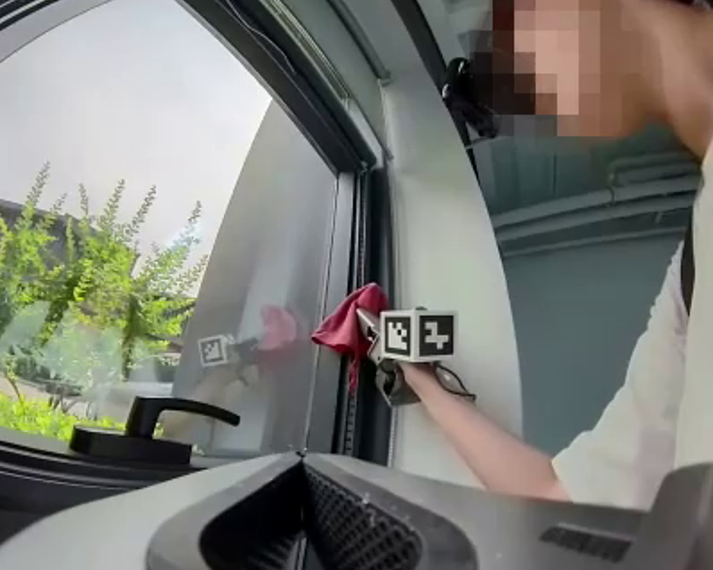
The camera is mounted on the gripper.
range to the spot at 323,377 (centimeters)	48
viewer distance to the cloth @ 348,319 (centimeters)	49
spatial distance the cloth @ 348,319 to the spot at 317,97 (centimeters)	51
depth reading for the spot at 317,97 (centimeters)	57
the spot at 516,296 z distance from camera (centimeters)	197
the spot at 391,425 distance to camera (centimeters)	45
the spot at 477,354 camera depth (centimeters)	47
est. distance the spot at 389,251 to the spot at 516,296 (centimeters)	176
